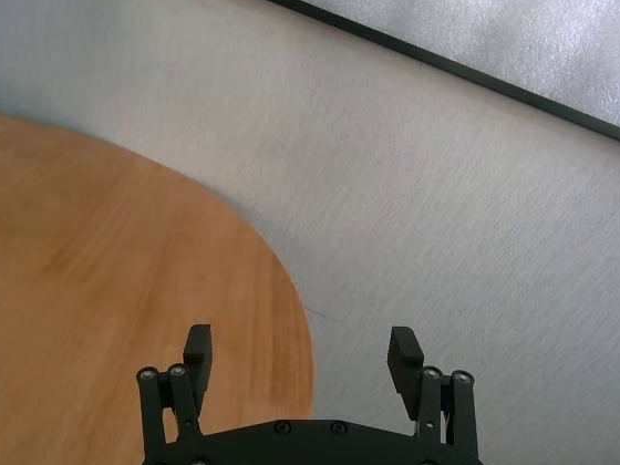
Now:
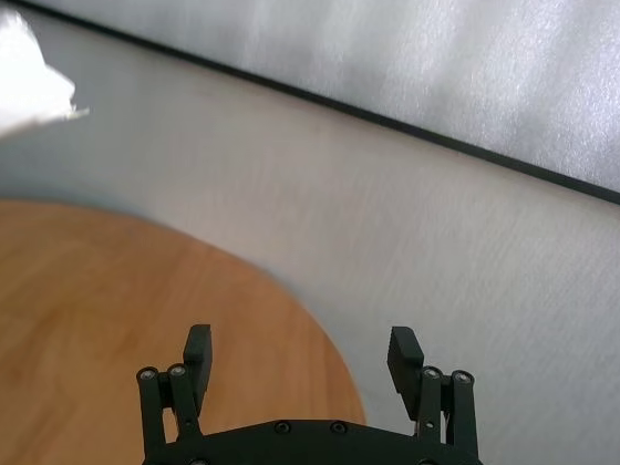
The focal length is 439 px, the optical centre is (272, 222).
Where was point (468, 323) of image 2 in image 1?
[419, 245]
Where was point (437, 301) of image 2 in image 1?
[390, 223]
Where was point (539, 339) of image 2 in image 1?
[486, 260]
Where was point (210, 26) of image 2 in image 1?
out of view
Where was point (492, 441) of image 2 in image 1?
[432, 356]
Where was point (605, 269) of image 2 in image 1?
[555, 191]
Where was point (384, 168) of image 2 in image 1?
[343, 80]
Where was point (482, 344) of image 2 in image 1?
[430, 266]
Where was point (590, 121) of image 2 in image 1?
[561, 31]
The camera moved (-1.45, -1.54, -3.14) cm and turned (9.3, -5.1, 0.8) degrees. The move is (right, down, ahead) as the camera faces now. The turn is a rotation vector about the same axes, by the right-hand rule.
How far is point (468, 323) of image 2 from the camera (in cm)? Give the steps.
In image 1: (419, 245)
Lens distortion: small
With the camera's turn undone = (419, 245) rotated by (-9.3, 5.1, -0.8) degrees = (469, 317)
Shift in y = 317 - 323 = -6 px, too small to triangulate
Estimated depth ≈ 54.6 cm
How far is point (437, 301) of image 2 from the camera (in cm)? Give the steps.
In image 1: (390, 223)
Lens distortion: small
With the camera's turn undone = (390, 223) rotated by (-9.3, 5.1, -0.8) degrees = (436, 294)
Shift in y = 294 - 301 = -7 px, too small to triangulate
Estimated depth ≈ 55.1 cm
